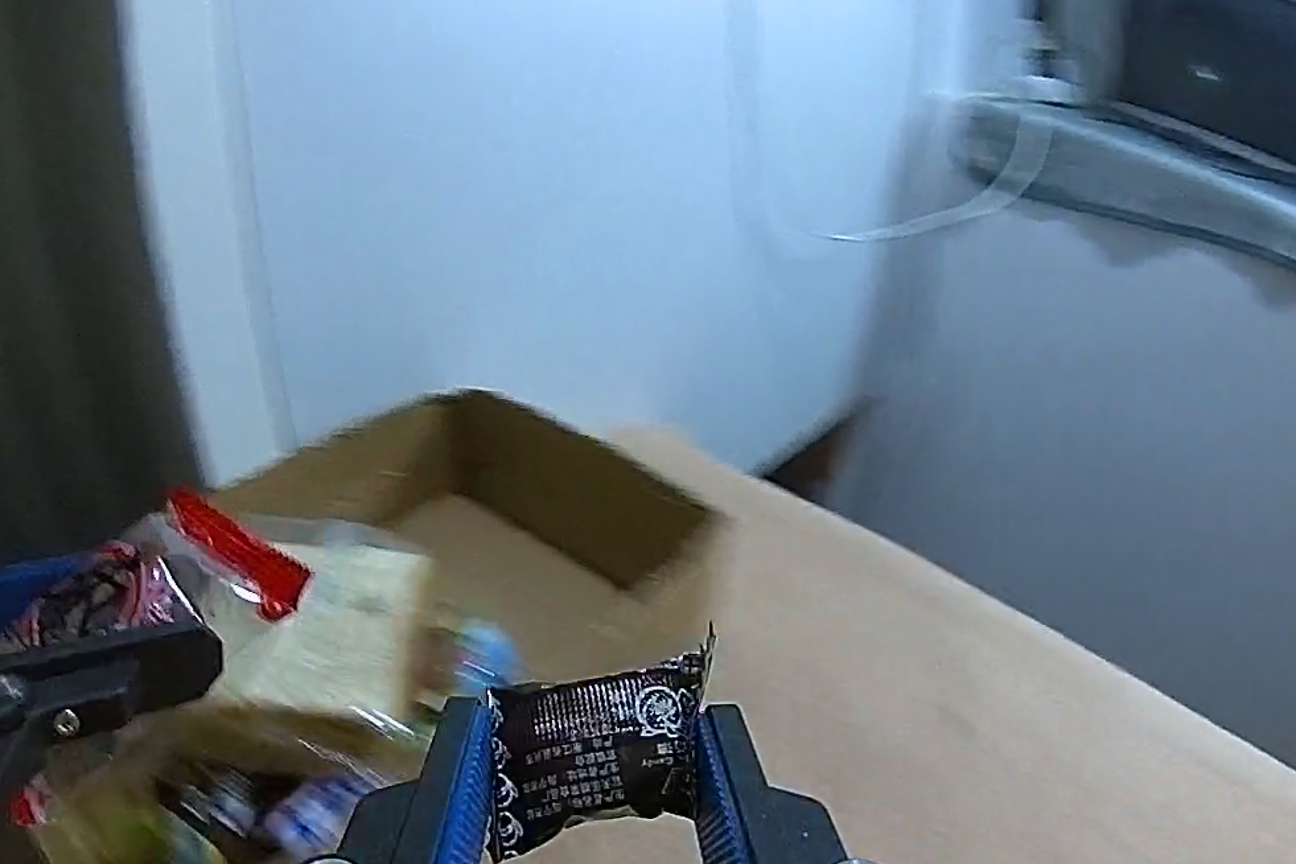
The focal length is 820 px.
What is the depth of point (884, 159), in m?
0.62
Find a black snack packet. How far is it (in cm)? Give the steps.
Location: (580, 748)
Edges: (585, 681), (613, 815)
Span in the image = sqrt((613 - 585)^2 + (815 - 681)^2) = 137 px
True span: about 2.1 cm
Distance from the camera = focal length * true span / span in the image = 820 * 2.1 / 137 = 12.6 cm
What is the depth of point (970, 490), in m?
0.76
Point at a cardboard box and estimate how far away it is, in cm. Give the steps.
Location: (559, 539)
Edges: (441, 600), (541, 414)
Span in the image = sqrt((541 - 441)^2 + (600 - 414)^2) = 211 px
True span: about 9.3 cm
Distance from the camera = focal length * true span / span in the image = 820 * 9.3 / 211 = 36.1 cm
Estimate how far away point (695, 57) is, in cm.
41.4
